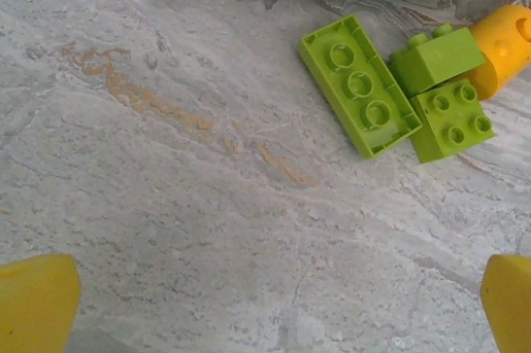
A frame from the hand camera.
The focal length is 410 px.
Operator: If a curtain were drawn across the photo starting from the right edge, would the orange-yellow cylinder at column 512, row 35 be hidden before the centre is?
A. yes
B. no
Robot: A. yes
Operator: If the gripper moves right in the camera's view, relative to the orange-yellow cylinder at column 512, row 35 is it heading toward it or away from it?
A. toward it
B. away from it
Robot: A. toward it
